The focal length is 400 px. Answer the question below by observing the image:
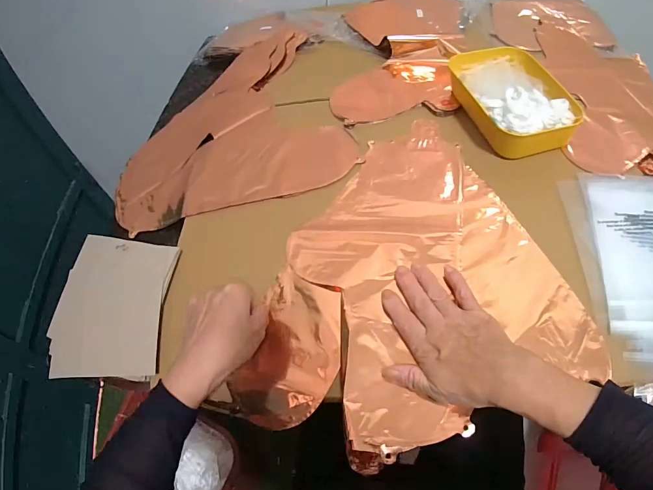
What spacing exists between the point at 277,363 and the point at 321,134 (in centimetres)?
32.4

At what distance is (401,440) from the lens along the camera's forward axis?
33.1 centimetres

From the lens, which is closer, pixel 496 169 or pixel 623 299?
pixel 623 299

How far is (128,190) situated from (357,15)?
0.55 metres

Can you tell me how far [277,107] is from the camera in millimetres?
622

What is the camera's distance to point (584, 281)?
1.214ft

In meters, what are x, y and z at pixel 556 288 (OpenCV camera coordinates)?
(0.244, 0.045, 0.376)

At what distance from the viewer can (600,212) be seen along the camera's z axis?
404 mm

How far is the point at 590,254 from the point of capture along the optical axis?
382 millimetres

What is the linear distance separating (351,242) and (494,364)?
0.21 metres

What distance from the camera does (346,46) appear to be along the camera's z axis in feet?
2.20

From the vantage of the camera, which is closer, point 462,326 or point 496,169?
point 462,326

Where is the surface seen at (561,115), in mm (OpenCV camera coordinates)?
(298, -178, 438)

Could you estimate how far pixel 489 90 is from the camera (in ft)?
1.62

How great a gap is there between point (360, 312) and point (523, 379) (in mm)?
177

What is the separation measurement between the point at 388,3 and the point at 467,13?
6.80 inches

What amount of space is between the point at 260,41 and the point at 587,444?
0.83 meters

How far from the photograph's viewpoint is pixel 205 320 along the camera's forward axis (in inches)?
14.00

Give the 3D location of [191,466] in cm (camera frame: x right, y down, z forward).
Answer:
(-39.1, 57.4, 91.6)

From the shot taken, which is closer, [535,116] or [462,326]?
[462,326]

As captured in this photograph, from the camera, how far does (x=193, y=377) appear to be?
1.051 feet
